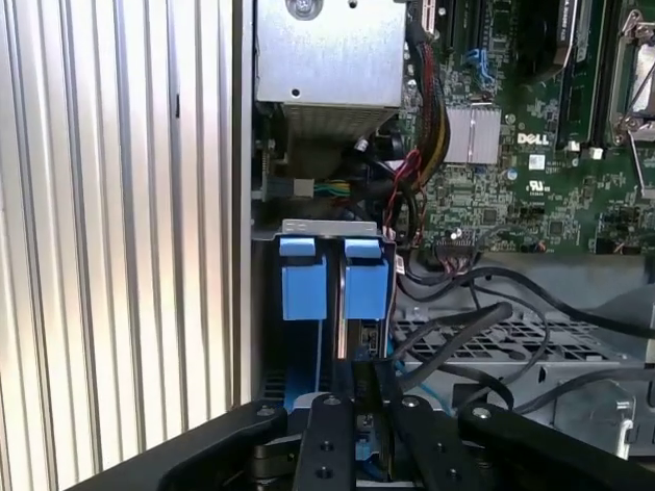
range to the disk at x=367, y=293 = 0.20 meters
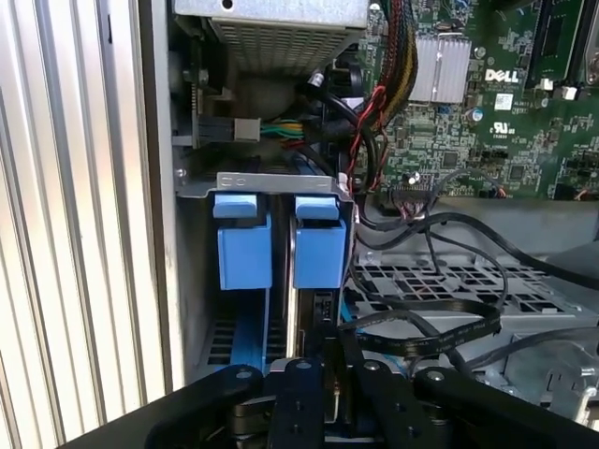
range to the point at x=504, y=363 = 0.25 meters
